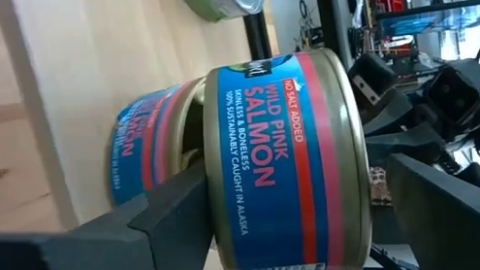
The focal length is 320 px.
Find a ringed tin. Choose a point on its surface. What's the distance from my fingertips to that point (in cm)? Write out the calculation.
Where the fingertips would meet: at (307, 166), depth ≈ 11.0 cm
Ringed tin: at (287, 160), depth ≈ 8.9 cm
Forward = object depth − fingertip depth = 8.9 − 11.0 = -2.1 cm
Right of the fingertips ≈ -0.7 cm
Down from the fingertips ≈ -0.5 cm
Total distance = √(forward² + right² + down²) = √((-2.1)² + (-0.7)² + (-0.5)²) = 2.3 cm
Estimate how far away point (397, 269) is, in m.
0.65
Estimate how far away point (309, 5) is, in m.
3.71
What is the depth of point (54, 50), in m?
0.12
